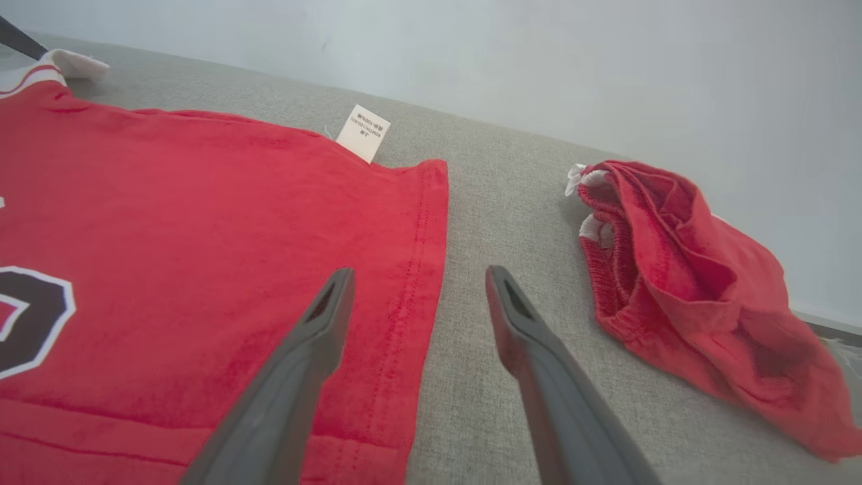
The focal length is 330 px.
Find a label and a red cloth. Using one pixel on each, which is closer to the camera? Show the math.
Label: pixel (360, 137), depth ~ 22.1 cm
Red cloth: pixel (689, 292), depth ~ 13.7 cm
Comparison: 13.7 < 22.1
Closer: red cloth
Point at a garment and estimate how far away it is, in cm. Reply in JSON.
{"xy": [186, 216], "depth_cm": 16.5}
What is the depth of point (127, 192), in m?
0.167
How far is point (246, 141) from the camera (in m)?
0.212
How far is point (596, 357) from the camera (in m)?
0.161
